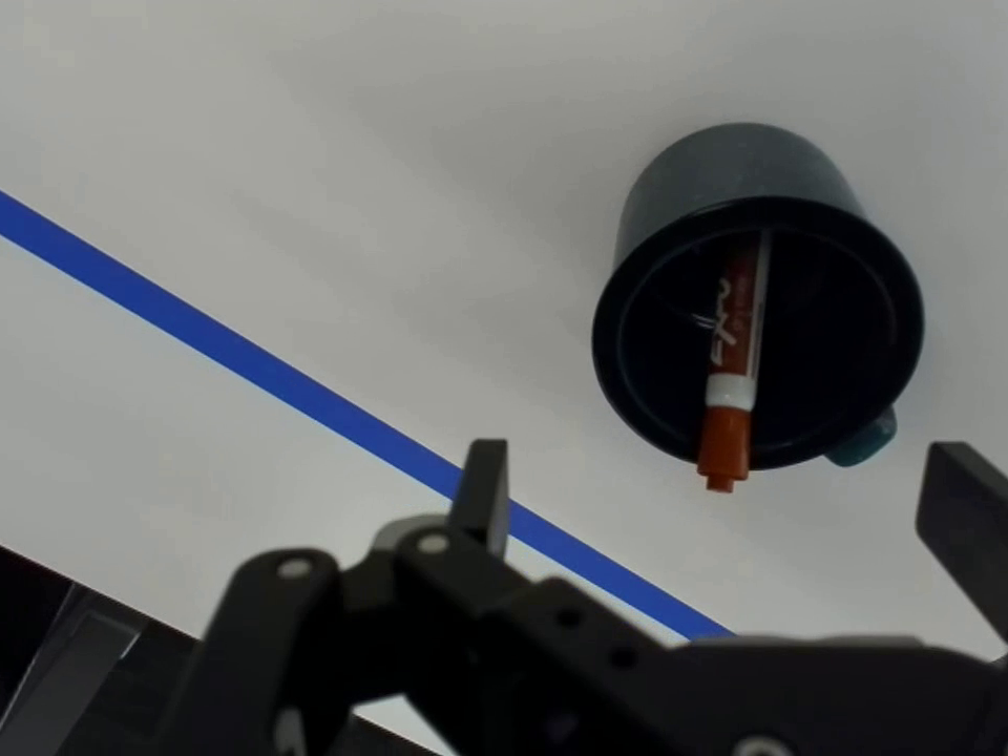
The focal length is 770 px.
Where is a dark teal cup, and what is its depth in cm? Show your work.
Pixel: (741, 162)
Edges: (616, 263), (921, 344)
Size in pixels = √((921 − 616)² + (344 − 263)²) = 316 px
Physical size ≈ 9.6 cm
Depth = focal length × physical size / size in pixels = 770 × 9.6 / 316 = 23.4 cm
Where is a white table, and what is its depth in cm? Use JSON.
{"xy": [363, 243], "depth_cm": 34.0}
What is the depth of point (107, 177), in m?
0.337
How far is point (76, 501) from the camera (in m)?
0.461
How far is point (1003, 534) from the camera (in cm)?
13.0
